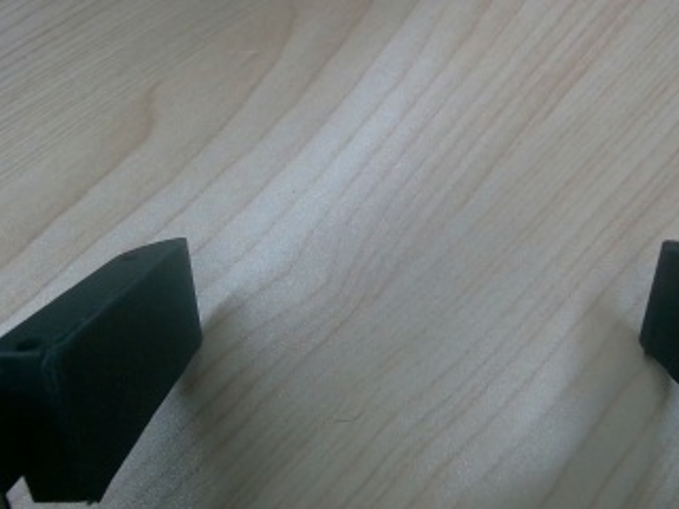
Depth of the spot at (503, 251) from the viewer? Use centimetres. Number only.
9.8
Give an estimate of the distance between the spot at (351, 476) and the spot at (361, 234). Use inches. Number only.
1.9
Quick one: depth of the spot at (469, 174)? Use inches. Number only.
4.2
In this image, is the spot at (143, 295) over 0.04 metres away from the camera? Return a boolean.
True
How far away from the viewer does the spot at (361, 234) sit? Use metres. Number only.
0.103
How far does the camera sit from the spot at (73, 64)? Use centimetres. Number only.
13.2
